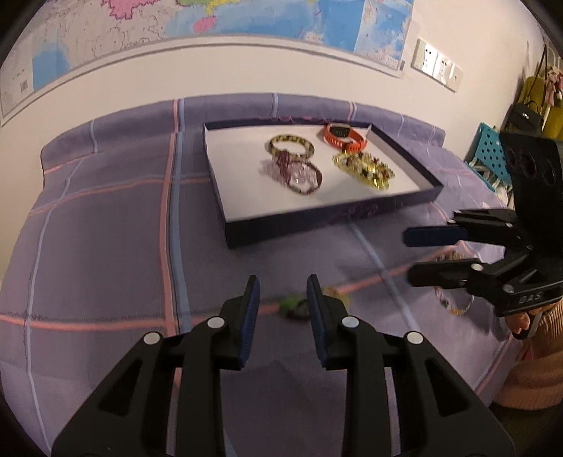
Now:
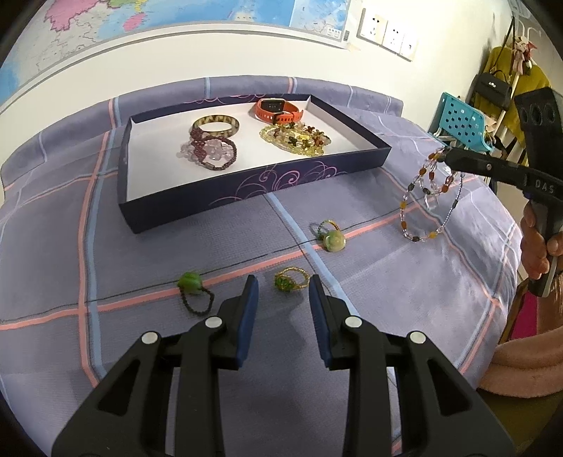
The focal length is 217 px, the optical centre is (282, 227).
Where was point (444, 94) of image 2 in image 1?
[481, 124]
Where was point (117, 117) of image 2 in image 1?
[181, 120]
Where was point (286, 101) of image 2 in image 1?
[351, 128]
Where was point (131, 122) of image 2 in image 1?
[205, 129]
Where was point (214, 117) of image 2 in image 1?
[287, 137]
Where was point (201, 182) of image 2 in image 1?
[302, 210]
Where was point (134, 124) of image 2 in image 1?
[207, 131]
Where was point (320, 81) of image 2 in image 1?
[376, 108]
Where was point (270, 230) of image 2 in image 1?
[354, 258]
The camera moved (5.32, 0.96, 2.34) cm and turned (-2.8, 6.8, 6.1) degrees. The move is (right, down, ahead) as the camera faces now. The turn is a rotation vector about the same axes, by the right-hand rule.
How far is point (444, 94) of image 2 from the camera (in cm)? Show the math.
In image 1: (481, 124)
Lens distortion: too large to triangulate
Depth by eye: about 60.0 cm
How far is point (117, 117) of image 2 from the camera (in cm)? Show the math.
In image 1: (181, 120)
Lens distortion: too large to triangulate
Depth by eye: about 24.6 cm
